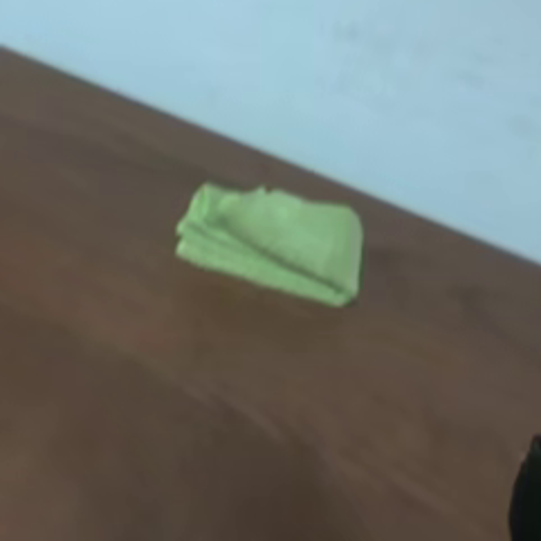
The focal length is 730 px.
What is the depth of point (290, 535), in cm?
47.0
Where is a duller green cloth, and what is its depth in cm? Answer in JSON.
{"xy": [283, 241], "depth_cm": 65.2}
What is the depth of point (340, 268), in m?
0.645
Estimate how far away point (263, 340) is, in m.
0.602
